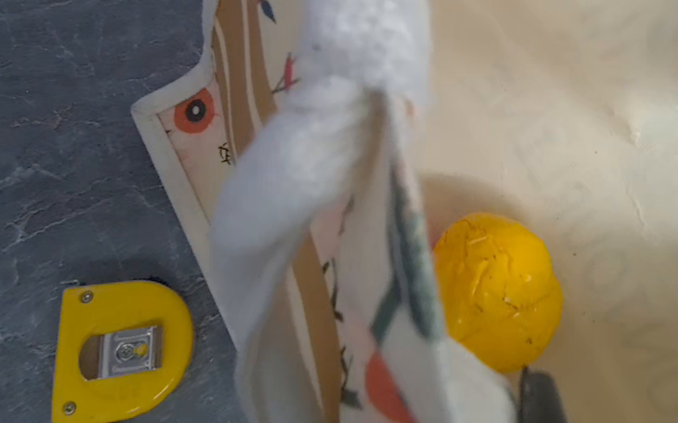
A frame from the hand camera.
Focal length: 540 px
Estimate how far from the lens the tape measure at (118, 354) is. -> Somewhere near 305mm.
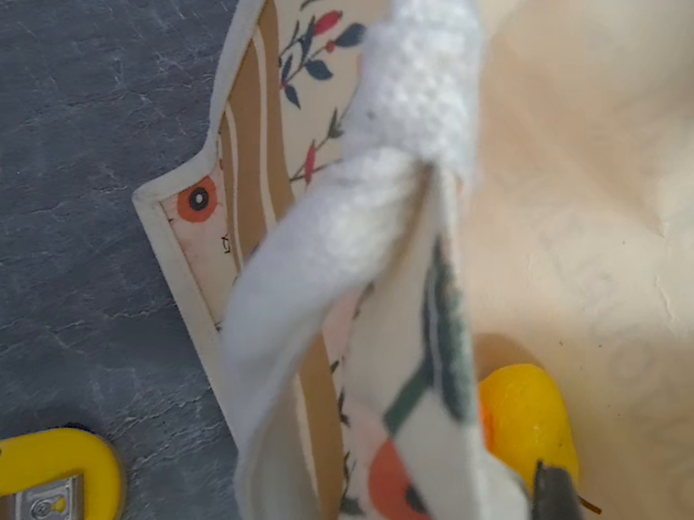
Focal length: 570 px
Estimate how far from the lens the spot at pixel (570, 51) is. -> Somewhere near 213mm.
